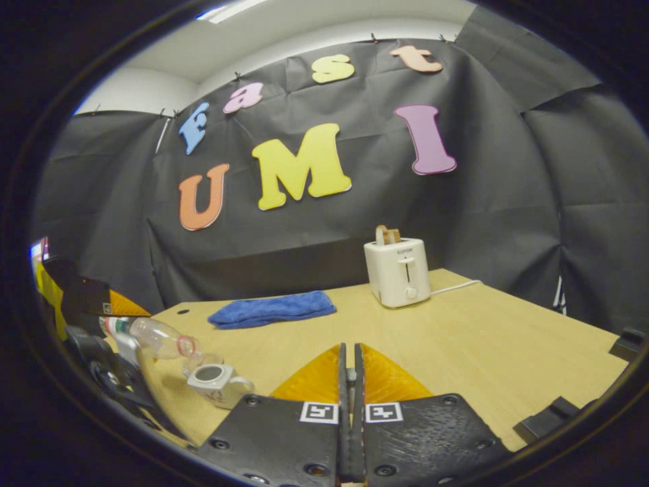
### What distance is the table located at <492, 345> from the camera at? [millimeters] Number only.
214

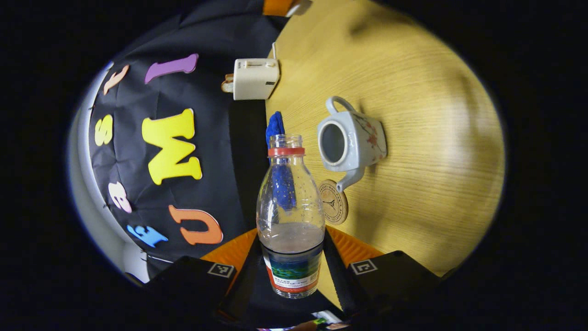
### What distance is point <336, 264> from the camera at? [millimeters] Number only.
76

